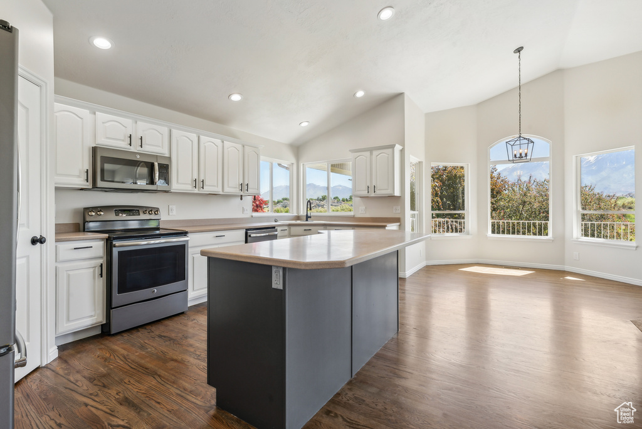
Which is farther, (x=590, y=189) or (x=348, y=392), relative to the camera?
(x=590, y=189)

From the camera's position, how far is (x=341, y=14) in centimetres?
305

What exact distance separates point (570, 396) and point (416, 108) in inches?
191

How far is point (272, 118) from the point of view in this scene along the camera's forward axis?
4.78 m

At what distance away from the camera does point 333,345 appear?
5.95 feet

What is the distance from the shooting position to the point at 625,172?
4.64 m

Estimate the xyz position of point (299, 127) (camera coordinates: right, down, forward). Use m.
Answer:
(-0.37, -1.56, 5.34)

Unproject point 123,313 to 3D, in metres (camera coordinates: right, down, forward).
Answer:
(-1.80, 0.91, 2.73)

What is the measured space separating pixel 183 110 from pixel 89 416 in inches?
137

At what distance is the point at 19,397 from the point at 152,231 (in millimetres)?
1653

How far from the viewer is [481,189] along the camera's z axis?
238 inches

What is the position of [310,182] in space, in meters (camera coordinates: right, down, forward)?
(-0.22, -0.65, 6.04)

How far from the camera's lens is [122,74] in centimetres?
312

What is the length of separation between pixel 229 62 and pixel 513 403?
12.7ft

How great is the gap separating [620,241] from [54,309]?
717cm

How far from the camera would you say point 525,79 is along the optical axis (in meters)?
5.39

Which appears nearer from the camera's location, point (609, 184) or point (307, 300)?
point (307, 300)

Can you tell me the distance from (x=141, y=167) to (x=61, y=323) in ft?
5.28

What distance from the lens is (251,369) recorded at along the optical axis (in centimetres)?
156

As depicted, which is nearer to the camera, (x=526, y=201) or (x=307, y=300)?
(x=307, y=300)

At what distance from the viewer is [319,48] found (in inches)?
137

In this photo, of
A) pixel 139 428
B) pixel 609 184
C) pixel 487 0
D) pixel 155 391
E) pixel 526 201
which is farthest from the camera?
pixel 526 201

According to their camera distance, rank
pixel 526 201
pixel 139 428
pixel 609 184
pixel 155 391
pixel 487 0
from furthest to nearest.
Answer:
pixel 526 201, pixel 609 184, pixel 487 0, pixel 155 391, pixel 139 428
